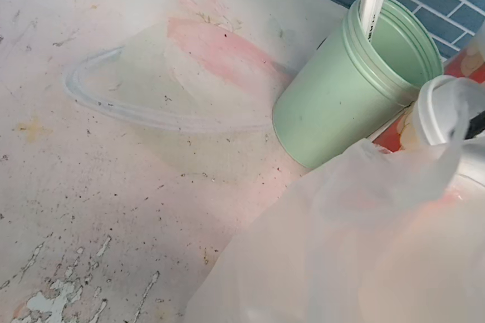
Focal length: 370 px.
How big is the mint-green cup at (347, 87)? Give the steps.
Physical size ≈ 18.3 cm
Opposite edges: (285, 150), (416, 19)
Size in pixels = sqrt((416 - 285)^2 + (150 - 19)^2) = 185 px
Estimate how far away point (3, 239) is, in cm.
26.0
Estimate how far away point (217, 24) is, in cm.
44.9
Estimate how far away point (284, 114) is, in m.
0.406
